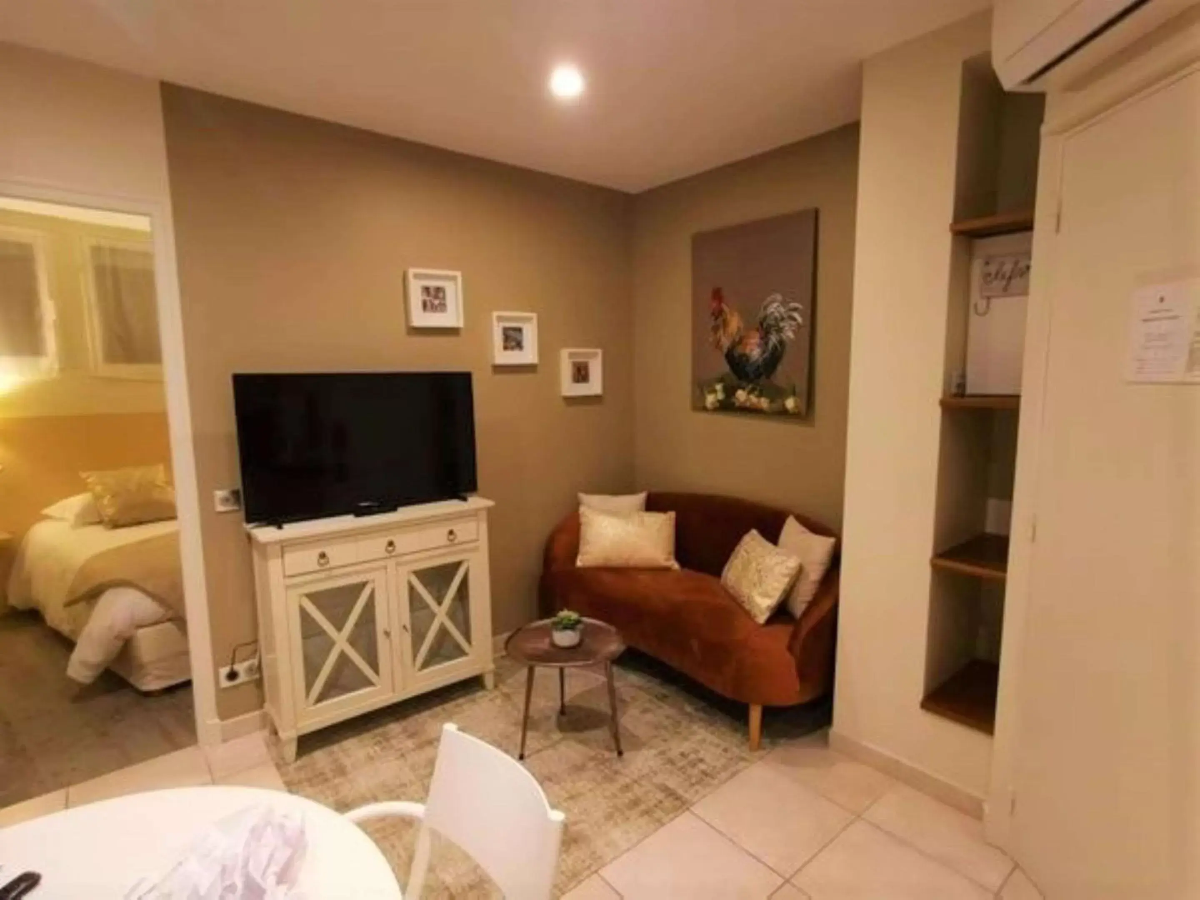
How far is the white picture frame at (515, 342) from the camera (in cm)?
334.8
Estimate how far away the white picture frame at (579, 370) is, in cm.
365.8
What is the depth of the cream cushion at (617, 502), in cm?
360.7
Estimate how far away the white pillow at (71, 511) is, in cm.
386.9
